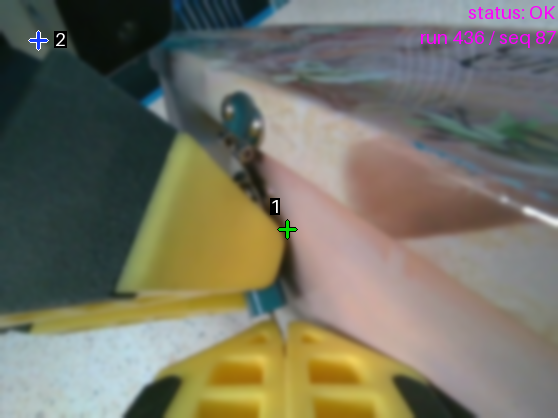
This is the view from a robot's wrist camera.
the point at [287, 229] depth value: 9.1 cm
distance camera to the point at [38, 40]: 11.3 cm
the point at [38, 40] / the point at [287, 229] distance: 10.6 cm
